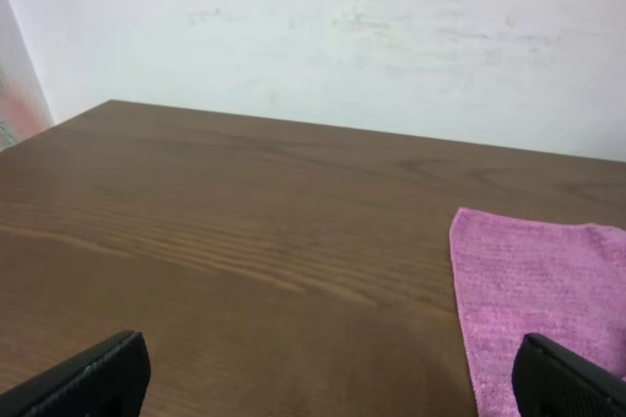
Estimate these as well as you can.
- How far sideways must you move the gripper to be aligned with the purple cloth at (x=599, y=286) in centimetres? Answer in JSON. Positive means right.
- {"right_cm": 23.9}
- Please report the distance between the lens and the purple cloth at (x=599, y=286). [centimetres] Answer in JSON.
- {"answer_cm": 34.7}
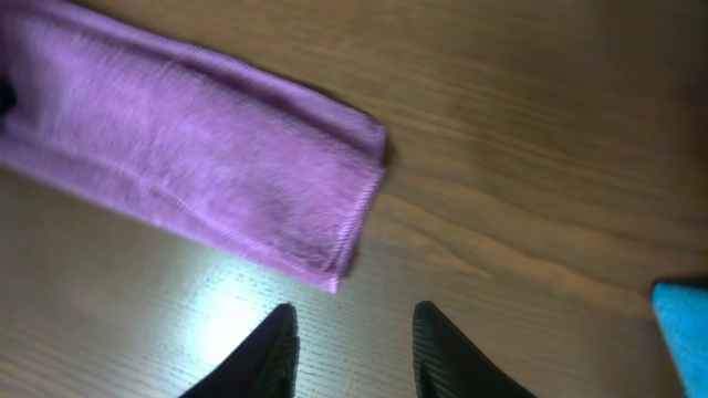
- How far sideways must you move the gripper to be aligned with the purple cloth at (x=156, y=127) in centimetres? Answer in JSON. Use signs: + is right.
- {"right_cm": -13.3}
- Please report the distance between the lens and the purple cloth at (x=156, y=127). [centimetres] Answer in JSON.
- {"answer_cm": 24.3}
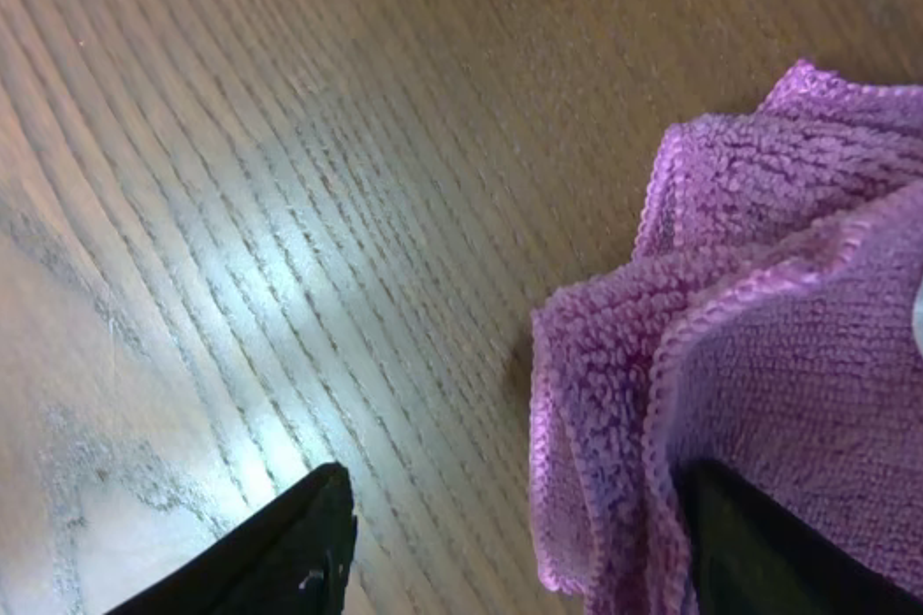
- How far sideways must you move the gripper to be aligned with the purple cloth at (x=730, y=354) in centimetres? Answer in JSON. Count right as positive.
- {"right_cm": 3.9}
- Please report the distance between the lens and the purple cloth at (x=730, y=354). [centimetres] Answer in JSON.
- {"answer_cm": 10.0}
